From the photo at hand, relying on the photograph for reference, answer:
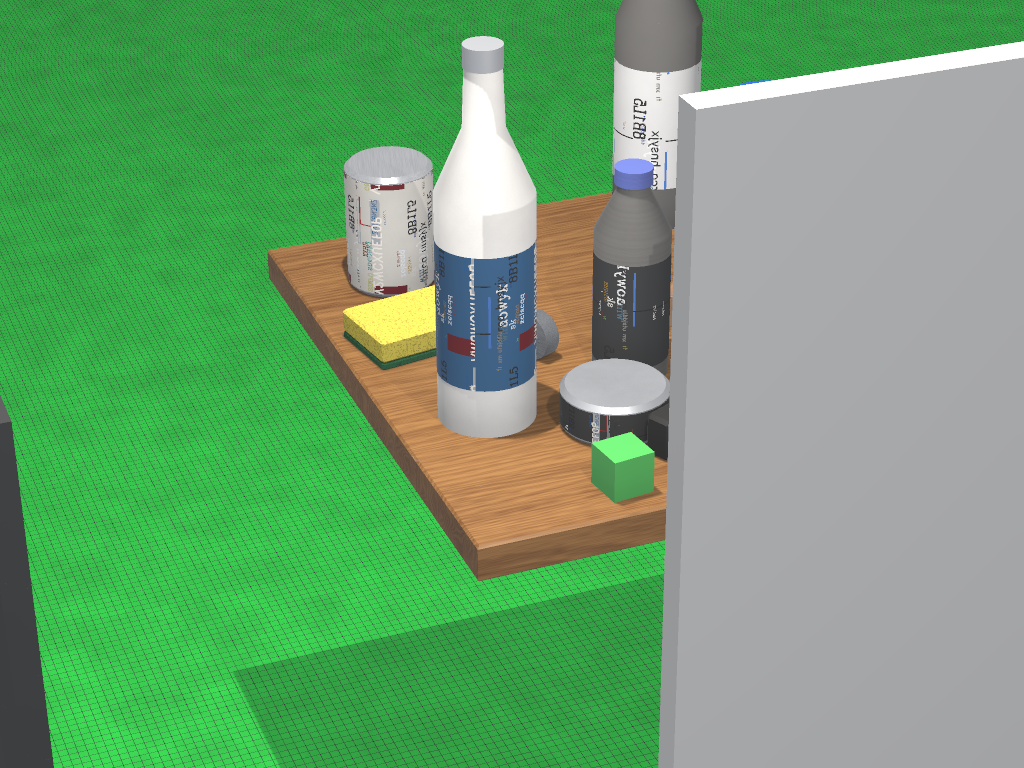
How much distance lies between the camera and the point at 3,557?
1.516 m

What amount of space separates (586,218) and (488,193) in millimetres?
444

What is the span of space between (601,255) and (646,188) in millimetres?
63

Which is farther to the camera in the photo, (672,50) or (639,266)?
(672,50)

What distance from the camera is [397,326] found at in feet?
6.247

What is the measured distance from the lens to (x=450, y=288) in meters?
1.748

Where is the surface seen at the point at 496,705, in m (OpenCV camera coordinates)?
(-0.016, 0.340, 2.517)

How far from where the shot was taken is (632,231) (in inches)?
71.23

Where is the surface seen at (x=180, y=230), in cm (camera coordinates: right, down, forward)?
(-49.6, -23.0, 355.9)

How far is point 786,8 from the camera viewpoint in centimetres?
439.1

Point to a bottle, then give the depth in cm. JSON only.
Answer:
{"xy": [632, 271], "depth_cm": 182.0}

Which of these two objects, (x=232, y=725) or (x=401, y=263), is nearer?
(x=401, y=263)

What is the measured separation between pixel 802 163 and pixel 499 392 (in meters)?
0.615

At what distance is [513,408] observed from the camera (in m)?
1.793

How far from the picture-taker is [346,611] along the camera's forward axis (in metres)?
2.673

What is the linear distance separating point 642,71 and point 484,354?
401mm

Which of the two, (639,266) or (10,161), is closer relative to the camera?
(639,266)

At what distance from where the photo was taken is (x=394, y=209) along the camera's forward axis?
1.963 m
